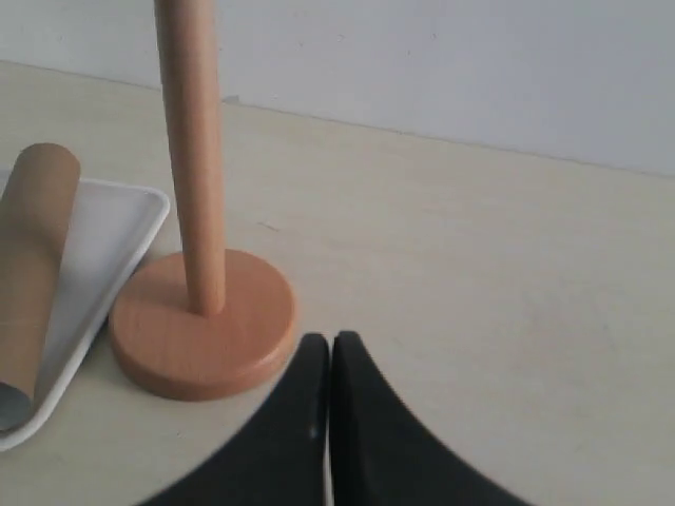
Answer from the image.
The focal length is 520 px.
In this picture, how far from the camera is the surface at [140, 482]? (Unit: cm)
Somewhere near 28.3 centimeters.
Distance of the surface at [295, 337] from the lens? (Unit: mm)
373 millimeters, roughly.
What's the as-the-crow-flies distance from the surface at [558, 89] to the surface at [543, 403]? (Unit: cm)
Somewhere around 37.8 centimeters.
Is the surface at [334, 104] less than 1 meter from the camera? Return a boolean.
True
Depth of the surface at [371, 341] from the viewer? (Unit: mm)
378 millimeters or so.
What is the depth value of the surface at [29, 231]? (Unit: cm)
Maybe 36.7 centimeters.
